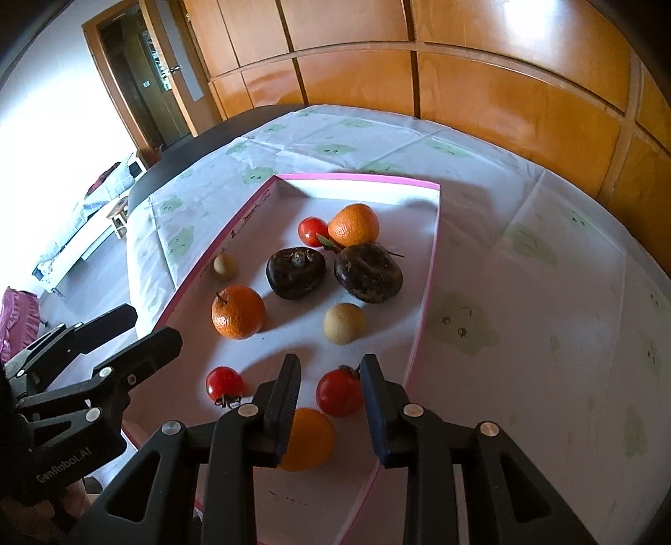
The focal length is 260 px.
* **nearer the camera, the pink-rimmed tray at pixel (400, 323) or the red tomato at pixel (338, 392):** The red tomato.
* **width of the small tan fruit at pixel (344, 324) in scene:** 27 mm.
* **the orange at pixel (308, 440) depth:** 113 mm.
